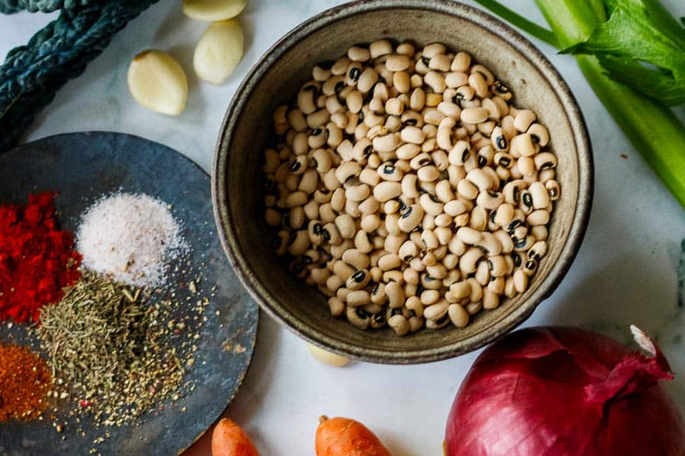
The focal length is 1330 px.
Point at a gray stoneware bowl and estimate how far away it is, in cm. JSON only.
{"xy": [284, 87], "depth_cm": 51.8}
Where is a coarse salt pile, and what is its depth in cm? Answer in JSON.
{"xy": [129, 239], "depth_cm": 52.9}
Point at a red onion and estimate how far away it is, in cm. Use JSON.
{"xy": [564, 452], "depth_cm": 46.8}
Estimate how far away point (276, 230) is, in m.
0.522
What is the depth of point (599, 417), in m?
0.467
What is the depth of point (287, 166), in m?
0.522
